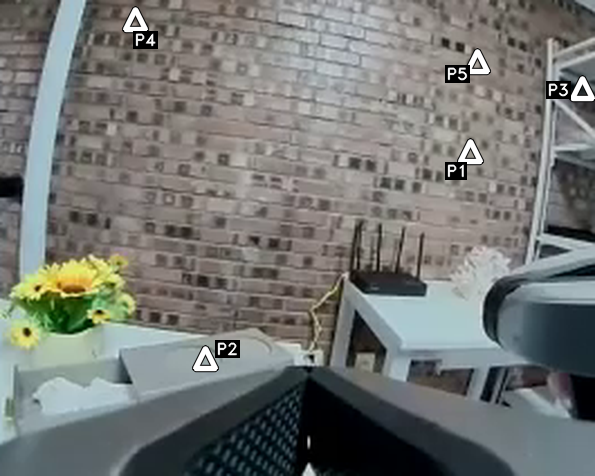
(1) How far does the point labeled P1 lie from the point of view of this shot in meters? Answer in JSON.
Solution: {"value_m": 1.36}
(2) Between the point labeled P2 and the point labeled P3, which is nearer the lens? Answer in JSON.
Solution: {"value": "point labeled P2"}
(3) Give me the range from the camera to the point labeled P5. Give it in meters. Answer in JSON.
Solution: {"value_m": 1.30}
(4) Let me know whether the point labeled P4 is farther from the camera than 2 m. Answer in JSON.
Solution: {"value": false}
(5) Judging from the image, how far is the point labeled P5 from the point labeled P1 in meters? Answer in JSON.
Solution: {"value_m": 0.43}
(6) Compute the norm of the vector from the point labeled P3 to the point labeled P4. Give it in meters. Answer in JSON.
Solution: {"value_m": 2.20}
